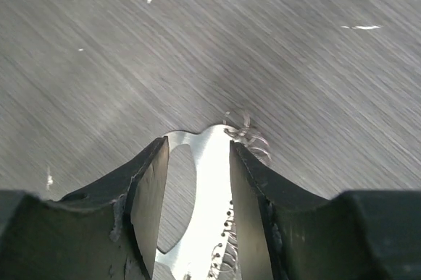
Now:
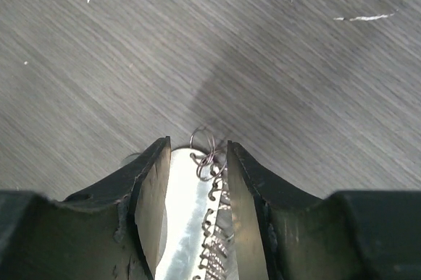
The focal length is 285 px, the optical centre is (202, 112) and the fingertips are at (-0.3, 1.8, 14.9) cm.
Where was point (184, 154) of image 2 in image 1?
[218, 129]
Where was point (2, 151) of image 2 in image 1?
[40, 130]
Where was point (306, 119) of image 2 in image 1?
[319, 100]
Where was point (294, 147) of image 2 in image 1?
[309, 124]
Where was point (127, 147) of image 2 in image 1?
[166, 125]
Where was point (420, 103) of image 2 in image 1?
[402, 91]
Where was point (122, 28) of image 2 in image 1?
[175, 25]
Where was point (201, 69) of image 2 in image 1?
[239, 60]
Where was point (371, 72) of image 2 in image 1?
[367, 66]
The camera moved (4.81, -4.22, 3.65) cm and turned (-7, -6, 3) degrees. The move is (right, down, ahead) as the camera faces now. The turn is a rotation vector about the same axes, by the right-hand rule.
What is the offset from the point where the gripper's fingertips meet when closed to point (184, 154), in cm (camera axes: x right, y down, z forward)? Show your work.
Match in image 1: (218, 129)
Lens distortion: small
Without the rotation = (218, 129) rotated by (7, 6, -3) degrees = (248, 92)
Parallax in x = 248 - 184 = 64 px
Pixels from centre = 248 - 202 = 46 px
Depth = (focal length * move right - pixels from centre * move ahead) / parallax = (285 * 4.81 - 46 * 3.65) / 64 = (1370.85 - 167.9) / 64 = 1202.95 / 64 = 18.8 cm
Right of the camera = (x - centre x) * depth / focal length = (184 - 202) * 18.8 / 285 = -1.2 cm
Down from the camera = (y - centre y) * depth / focal length = (154 - 112) * 18.8 / 285 = 2.8 cm
Offset = (right, down, depth) - fingertips = (-1.2, 2.8, 18.8) - (-0.3, 1.8, 14.9) = (-0.9, 1.0, 3.9) cm
Between the fingers? no
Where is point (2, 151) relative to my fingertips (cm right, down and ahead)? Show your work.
Match in image 1: (40, 130)
Lens distortion: small
Without the rotation = (40, 130) rotated by (7, 6, -3) degrees = (78, 102)
Parallax in x = 78 - 2 = 76 px
Pixels from centre = 78 - 202 = -124 px
Depth = (focal length * move right - pixels from centre * move ahead) / parallax = (285 * 4.81 - (-124) * 3.65) / 76 = (1370.85 - (-452.6)) / 76 = 1823.45 / 76 = 24.0 cm
Right of the camera ≈ -17.1 cm
Down from the camera ≈ 3.3 cm
Offset = (right, down, depth) - fingertips = (-17.1, 3.3, 24.0) - (-0.3, 1.8, 14.9) = (-16.8, 1.5, 9.1) cm
Between the fingers? no
